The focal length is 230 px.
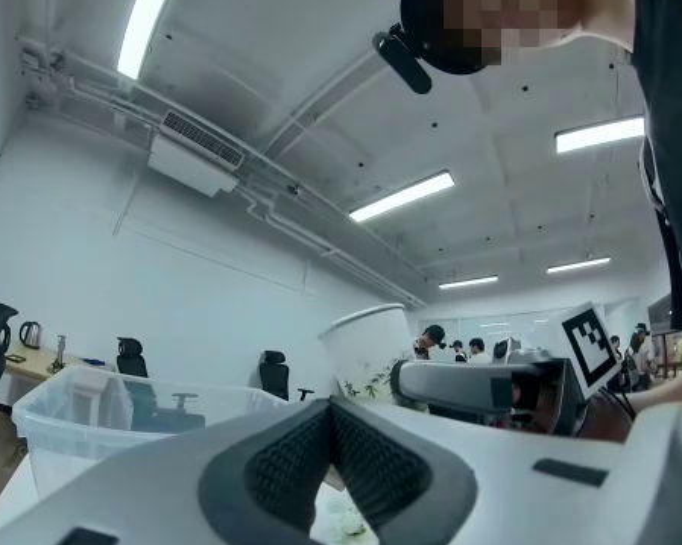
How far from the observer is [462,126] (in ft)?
7.14

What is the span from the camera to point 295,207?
3159mm

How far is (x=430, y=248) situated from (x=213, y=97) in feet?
15.16

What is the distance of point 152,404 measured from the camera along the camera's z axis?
50.0 centimetres

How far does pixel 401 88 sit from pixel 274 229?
2.40m

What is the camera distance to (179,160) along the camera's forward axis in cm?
189.1

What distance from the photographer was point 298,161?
2.86m

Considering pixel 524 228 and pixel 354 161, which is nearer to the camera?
pixel 354 161

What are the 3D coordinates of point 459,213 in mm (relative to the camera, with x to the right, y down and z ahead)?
(2011, -1017, 3630)

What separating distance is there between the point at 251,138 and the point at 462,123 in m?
2.37

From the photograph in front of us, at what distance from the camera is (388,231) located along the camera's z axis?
14.403 feet

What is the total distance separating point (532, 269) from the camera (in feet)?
14.48

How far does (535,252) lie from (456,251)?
71.06 inches

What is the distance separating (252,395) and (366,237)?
12.215ft

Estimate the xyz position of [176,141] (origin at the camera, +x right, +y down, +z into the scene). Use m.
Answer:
(-1.548, -1.275, 1.741)

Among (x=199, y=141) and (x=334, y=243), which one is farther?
(x=334, y=243)

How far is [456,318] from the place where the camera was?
5120 millimetres

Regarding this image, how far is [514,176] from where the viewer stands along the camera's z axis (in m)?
2.69

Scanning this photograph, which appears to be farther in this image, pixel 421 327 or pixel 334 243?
pixel 421 327

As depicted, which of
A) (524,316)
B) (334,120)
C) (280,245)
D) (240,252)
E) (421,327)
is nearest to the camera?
(334,120)

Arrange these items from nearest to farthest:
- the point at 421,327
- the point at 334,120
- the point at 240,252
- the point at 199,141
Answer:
the point at 199,141
the point at 334,120
the point at 240,252
the point at 421,327

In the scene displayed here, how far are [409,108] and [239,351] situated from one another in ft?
10.95

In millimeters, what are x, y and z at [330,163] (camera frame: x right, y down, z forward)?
(-132, -1447, 2874)
